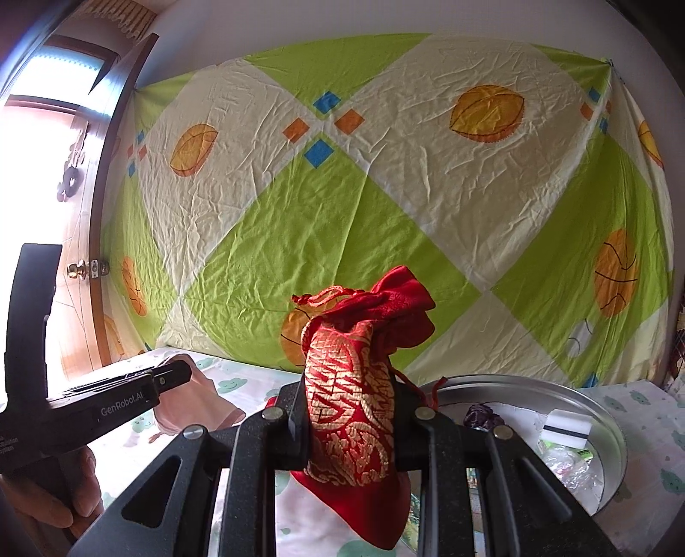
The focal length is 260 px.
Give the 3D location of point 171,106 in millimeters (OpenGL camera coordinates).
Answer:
(-446, 483, -431)

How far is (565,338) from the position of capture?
1.104ft

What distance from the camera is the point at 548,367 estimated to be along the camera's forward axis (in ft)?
1.15

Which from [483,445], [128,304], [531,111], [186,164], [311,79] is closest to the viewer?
[483,445]

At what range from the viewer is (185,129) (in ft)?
1.40

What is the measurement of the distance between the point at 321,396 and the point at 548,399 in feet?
1.17

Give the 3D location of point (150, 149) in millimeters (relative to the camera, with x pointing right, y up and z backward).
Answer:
(-508, 378, -461)

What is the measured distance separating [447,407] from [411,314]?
0.892 ft

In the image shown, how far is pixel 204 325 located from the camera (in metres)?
0.48

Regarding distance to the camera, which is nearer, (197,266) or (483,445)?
(483,445)

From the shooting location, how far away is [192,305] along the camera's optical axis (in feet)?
1.56

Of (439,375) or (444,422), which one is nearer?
(444,422)

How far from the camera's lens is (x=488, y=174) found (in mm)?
319

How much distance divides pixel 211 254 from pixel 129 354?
57.6 cm

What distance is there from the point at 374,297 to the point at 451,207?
0.29m

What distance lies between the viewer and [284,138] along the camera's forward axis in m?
0.38

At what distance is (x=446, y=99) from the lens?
31.1 centimetres
